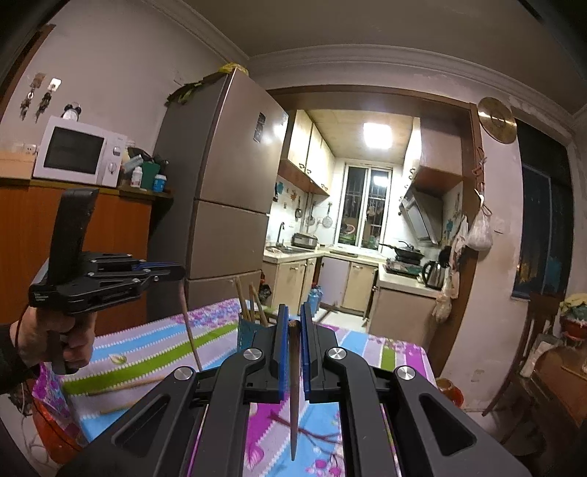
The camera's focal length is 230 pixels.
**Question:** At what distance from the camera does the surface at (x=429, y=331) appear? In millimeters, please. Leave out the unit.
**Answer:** 1352

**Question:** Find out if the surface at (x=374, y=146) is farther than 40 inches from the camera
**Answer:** yep

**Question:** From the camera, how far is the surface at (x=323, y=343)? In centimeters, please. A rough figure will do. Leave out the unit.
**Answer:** 9

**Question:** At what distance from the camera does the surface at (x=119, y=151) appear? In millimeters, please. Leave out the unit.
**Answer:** 698

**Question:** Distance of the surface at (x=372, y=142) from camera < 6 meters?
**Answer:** yep

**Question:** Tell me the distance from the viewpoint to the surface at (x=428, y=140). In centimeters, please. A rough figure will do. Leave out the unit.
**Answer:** 133

